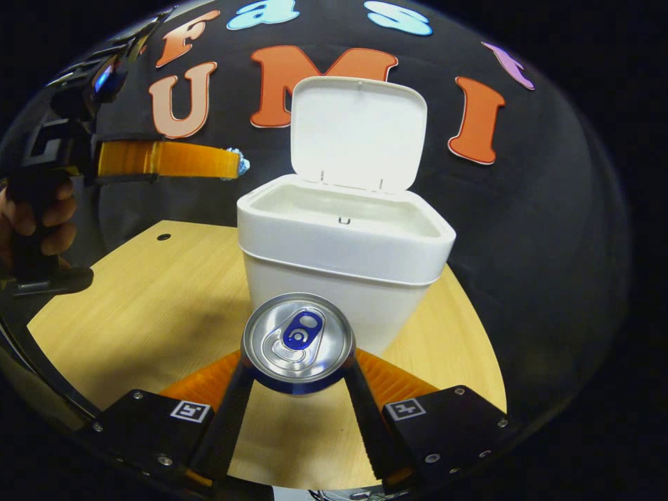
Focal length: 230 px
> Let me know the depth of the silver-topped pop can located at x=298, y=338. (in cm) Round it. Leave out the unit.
12
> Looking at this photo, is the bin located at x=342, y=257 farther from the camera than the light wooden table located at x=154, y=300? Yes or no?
No.
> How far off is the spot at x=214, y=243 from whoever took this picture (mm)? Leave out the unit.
523
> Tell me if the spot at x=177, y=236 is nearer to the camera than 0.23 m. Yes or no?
No.
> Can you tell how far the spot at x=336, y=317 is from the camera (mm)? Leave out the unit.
129
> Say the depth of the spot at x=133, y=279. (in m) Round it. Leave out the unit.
0.32
